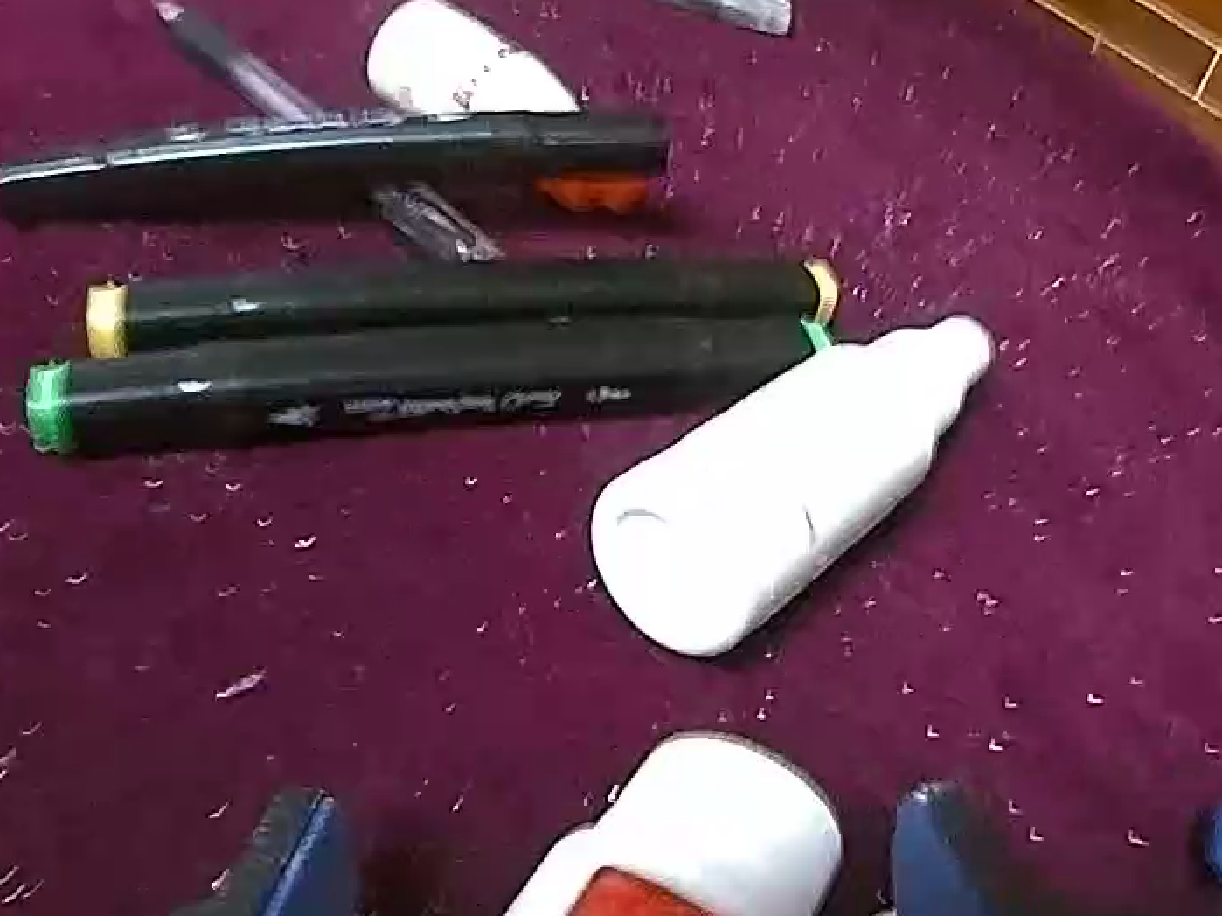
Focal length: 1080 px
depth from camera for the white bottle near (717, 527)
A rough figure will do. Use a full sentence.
The camera sees the white bottle near (717, 527) at a depth of 155 mm.
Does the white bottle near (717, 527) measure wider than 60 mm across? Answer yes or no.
No
